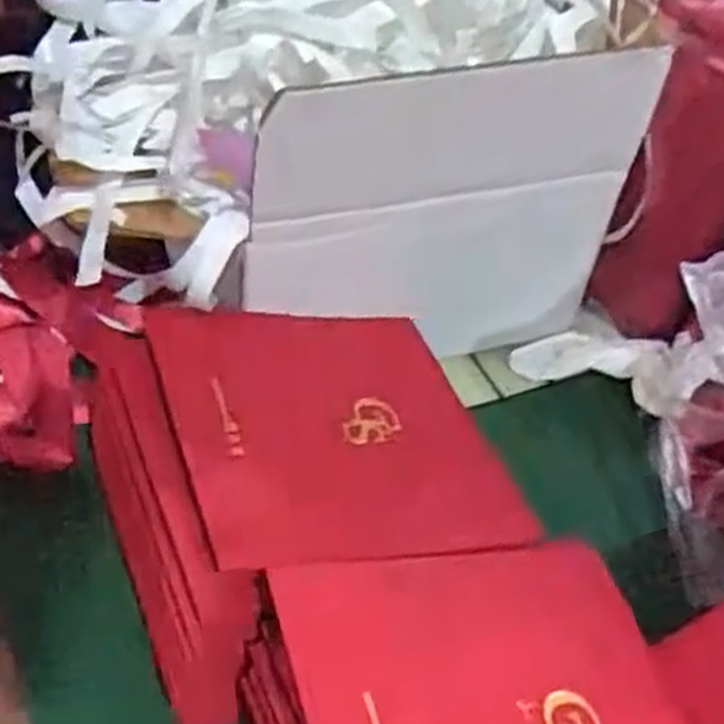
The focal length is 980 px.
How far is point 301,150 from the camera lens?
396 millimetres

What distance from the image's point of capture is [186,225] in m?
0.418

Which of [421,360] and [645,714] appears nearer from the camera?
[645,714]

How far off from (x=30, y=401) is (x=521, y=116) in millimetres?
267

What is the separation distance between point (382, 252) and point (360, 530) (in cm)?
14.6

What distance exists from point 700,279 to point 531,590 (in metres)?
0.129

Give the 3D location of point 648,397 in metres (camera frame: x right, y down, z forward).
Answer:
(0.146, 0.018, 0.515)

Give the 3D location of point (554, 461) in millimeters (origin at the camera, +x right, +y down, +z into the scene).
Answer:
(98, 51, 515)

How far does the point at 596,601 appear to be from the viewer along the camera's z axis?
0.379 meters

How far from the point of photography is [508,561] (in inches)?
15.21

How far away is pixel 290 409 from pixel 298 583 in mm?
86

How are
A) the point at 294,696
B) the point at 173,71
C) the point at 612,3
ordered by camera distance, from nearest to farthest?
the point at 294,696, the point at 173,71, the point at 612,3

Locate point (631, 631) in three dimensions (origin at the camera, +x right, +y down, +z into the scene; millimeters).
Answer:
(98, 98, 374)

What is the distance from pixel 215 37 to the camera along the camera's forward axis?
384mm

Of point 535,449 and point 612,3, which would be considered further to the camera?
point 535,449

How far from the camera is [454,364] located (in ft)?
1.765

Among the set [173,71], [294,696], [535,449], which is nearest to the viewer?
[294,696]

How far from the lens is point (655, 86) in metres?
0.436

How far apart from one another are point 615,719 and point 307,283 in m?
0.225

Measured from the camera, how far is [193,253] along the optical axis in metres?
0.422

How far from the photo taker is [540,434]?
52.0 cm

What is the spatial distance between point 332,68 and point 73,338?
20.1cm

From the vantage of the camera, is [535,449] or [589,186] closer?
[589,186]
